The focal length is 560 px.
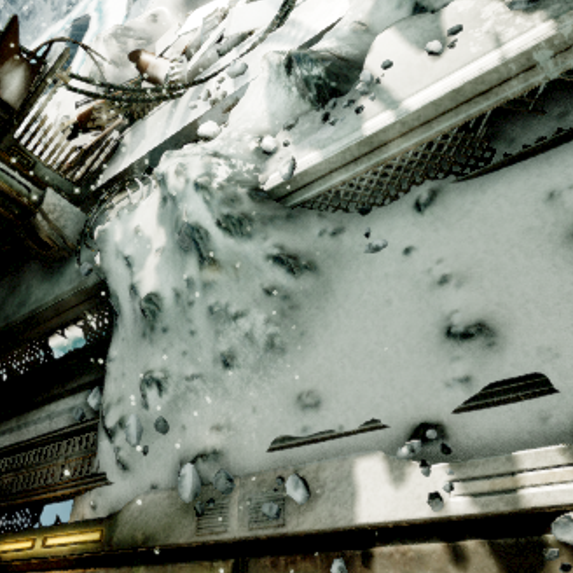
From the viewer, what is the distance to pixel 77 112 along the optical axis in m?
6.71

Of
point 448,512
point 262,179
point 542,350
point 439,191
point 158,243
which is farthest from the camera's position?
point 158,243

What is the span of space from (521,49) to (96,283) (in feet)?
9.91

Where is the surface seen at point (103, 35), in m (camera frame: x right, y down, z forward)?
(-2.24, -3.00, 6.86)

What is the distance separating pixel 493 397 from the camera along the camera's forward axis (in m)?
2.45

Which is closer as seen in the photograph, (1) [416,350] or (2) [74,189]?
(1) [416,350]

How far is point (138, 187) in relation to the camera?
14.8 ft

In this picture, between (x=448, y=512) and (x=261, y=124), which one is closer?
(x=448, y=512)

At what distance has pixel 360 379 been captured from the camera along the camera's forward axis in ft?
9.35

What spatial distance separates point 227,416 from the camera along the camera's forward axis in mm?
3173

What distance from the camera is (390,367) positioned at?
2794 mm

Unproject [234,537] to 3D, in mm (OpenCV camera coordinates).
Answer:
(-269, 1297, 2758)

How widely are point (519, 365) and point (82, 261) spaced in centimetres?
336

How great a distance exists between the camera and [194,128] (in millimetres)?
4416

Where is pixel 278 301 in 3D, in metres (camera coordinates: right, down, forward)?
(-0.06, 0.10, 3.24)

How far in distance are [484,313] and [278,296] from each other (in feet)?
3.65

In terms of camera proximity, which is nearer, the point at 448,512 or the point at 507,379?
the point at 448,512

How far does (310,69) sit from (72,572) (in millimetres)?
3483

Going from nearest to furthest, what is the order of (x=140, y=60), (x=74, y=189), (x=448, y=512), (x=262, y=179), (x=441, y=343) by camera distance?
1. (x=448, y=512)
2. (x=441, y=343)
3. (x=262, y=179)
4. (x=74, y=189)
5. (x=140, y=60)

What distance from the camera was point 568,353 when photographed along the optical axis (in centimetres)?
238

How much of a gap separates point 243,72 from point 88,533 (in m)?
3.48

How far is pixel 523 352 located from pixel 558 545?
2.52 feet

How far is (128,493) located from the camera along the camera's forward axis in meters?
3.40
